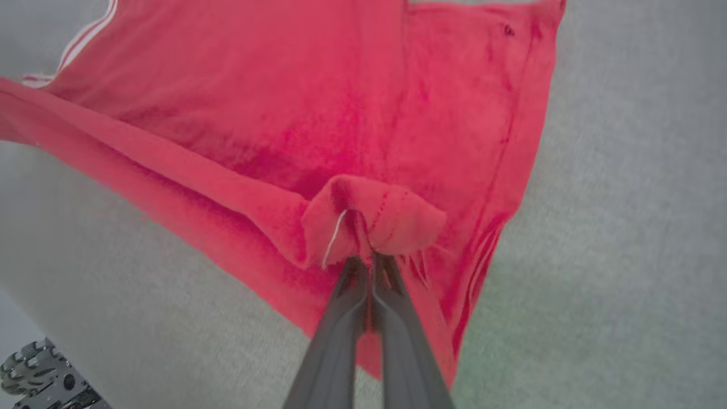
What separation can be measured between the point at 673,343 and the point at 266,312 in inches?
8.54

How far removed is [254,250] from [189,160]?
0.231ft

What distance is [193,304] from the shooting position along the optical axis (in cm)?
18.2

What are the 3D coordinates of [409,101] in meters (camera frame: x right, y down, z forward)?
(0.029, -0.065, 0.173)

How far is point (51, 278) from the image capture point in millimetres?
219

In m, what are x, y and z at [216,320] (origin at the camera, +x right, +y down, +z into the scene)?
(-0.094, 0.073, 0.176)

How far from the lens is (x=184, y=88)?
0.206 meters

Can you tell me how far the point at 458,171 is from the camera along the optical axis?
15.8 cm

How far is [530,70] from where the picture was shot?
0.571ft

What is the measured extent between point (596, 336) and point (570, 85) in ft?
0.483

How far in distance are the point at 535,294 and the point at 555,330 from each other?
0.063ft

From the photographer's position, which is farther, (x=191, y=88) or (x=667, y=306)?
(x=191, y=88)

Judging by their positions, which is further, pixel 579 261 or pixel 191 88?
pixel 191 88

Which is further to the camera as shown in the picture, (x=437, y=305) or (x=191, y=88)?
(x=191, y=88)

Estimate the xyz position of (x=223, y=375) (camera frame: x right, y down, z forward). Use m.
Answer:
(-0.087, 0.105, 0.171)

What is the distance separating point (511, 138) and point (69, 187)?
1.139 feet

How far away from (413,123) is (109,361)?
0.269 meters

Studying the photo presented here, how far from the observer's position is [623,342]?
133mm

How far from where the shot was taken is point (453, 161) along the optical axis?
159mm

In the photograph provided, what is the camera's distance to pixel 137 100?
21.0 centimetres

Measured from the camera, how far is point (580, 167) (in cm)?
15.7
